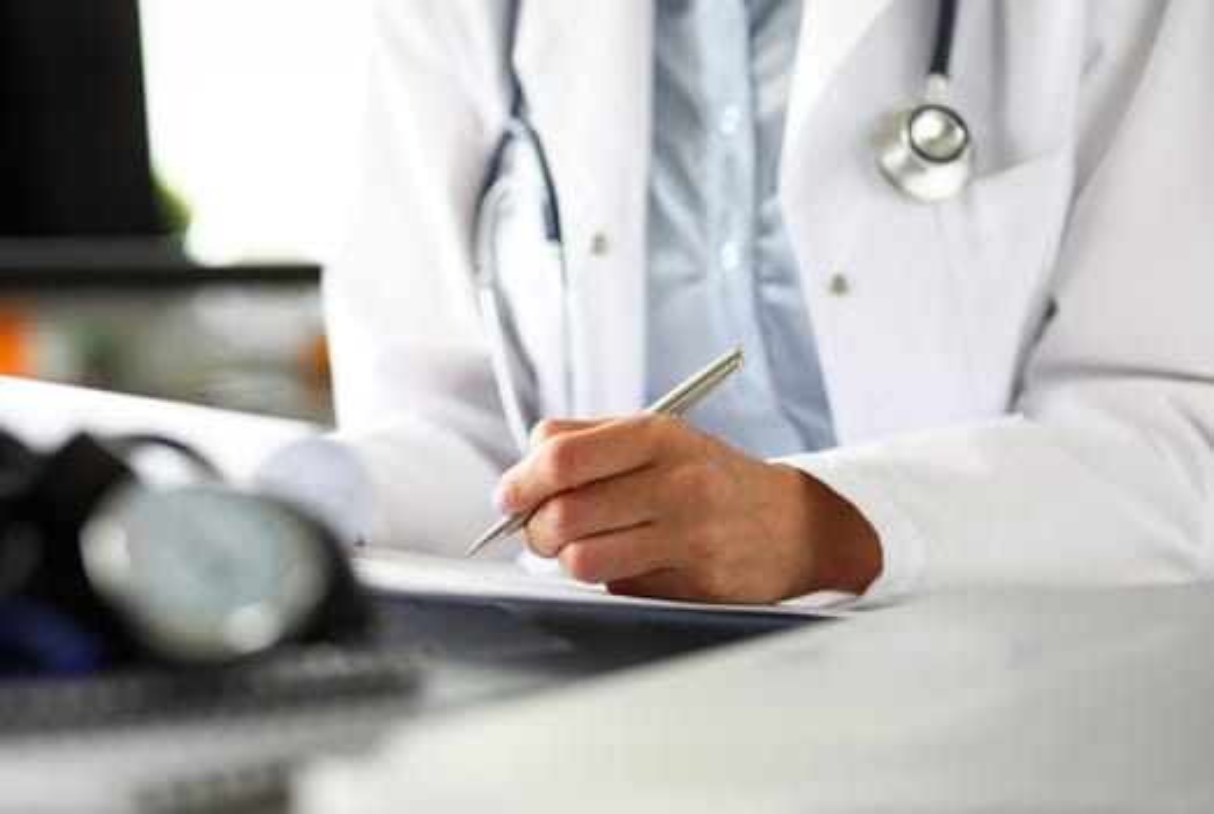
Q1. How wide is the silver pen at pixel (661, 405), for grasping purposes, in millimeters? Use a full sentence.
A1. The width across the silver pen at pixel (661, 405) works out to 9 millimeters.

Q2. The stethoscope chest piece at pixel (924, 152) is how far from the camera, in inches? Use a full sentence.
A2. The stethoscope chest piece at pixel (924, 152) sits 42.3 inches from the camera.

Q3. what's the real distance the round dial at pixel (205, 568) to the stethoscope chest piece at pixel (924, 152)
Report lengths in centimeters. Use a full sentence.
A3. As the crow flies, the round dial at pixel (205, 568) to the stethoscope chest piece at pixel (924, 152) is 53.0 centimeters.

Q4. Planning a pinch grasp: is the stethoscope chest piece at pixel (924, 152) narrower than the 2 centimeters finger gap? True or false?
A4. false

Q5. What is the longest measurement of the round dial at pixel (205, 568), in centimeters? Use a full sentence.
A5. Taking its longest dimension, the round dial at pixel (205, 568) measures about 6.0 centimeters.

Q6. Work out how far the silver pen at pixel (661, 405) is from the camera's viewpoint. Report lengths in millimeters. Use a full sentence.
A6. Seen from the camera, the silver pen at pixel (661, 405) lies at a depth of 954 millimeters.

